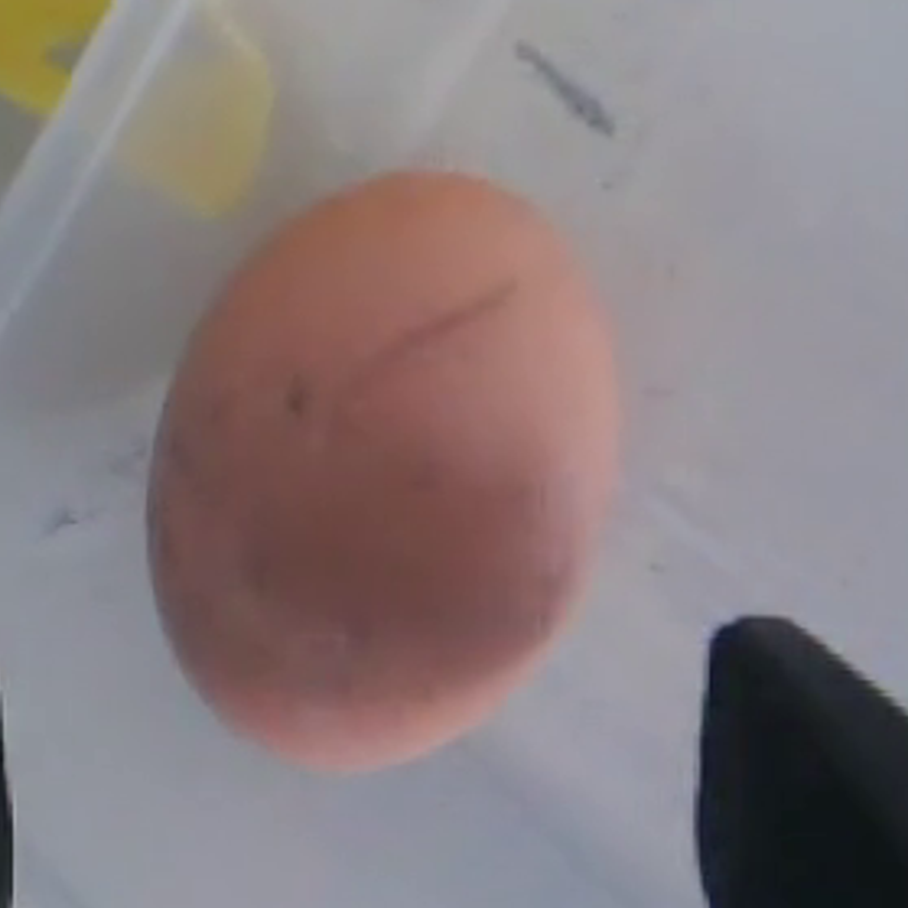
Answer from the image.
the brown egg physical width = 4.1 cm
